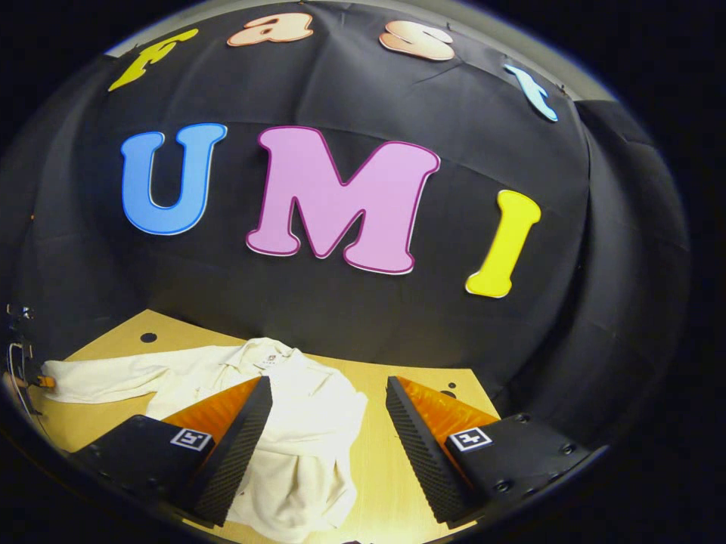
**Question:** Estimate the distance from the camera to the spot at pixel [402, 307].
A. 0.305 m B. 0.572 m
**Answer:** B

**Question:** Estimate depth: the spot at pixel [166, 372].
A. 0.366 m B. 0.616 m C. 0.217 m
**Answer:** A

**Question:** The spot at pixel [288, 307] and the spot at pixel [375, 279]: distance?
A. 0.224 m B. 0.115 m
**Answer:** A

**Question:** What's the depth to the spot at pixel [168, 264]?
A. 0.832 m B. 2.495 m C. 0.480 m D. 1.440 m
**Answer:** C

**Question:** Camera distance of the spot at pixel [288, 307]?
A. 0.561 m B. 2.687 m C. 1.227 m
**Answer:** A

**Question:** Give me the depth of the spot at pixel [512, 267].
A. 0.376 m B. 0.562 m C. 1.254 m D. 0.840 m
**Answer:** B

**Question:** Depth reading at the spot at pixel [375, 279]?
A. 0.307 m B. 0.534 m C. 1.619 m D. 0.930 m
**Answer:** B

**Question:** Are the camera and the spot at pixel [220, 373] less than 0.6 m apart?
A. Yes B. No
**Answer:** A

